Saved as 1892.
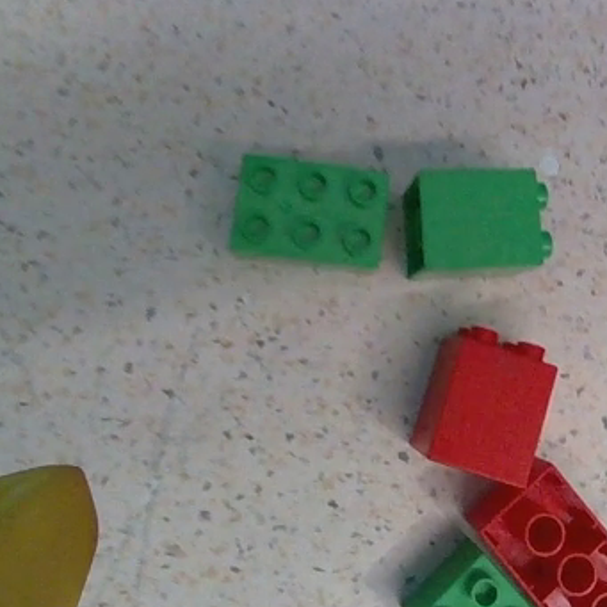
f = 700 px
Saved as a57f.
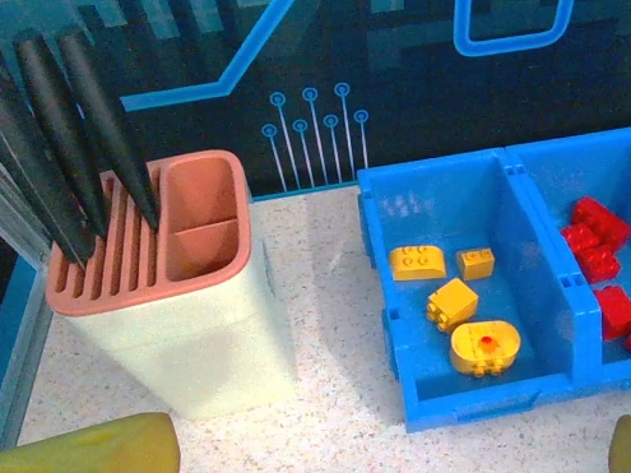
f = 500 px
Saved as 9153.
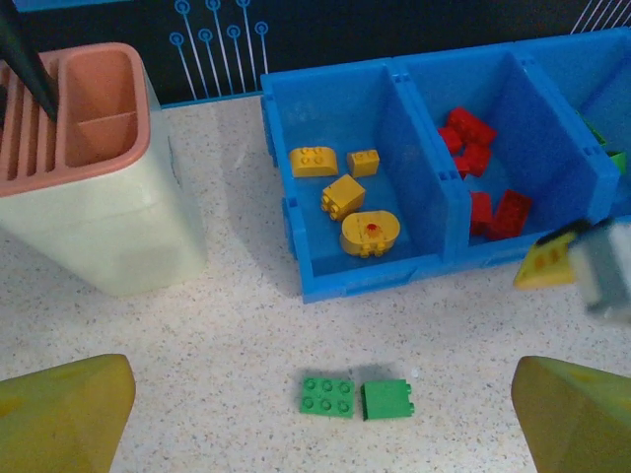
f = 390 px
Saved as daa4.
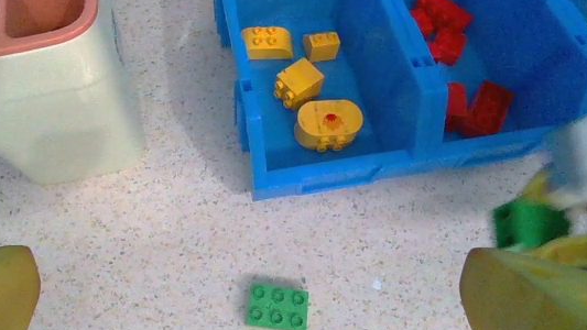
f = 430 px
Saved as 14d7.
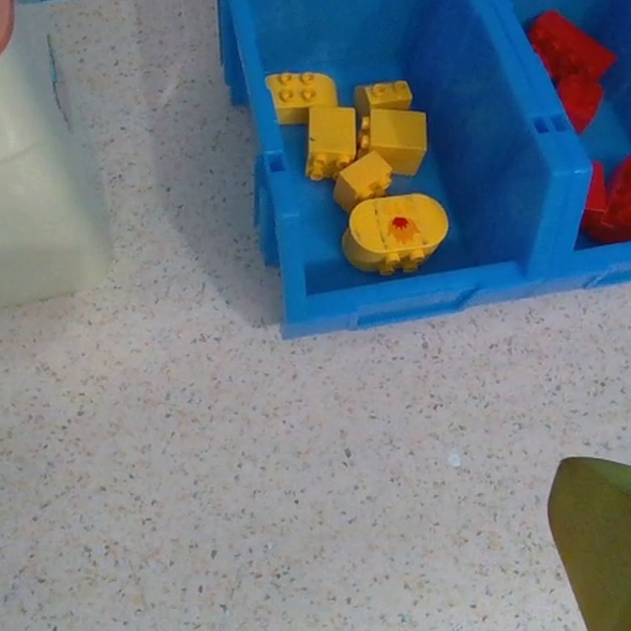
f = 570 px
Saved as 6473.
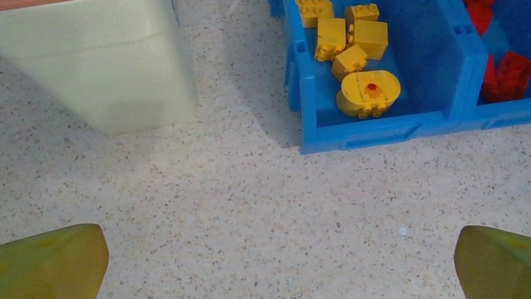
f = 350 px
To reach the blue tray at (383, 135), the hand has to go right.
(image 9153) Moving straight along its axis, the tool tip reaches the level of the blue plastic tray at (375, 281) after 248 millimeters.
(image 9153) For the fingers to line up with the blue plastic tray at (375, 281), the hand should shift 52 millimeters right.
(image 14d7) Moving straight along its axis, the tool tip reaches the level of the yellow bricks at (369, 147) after 318 millimeters.
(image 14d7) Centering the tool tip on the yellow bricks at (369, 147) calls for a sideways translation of 69 millimeters right.
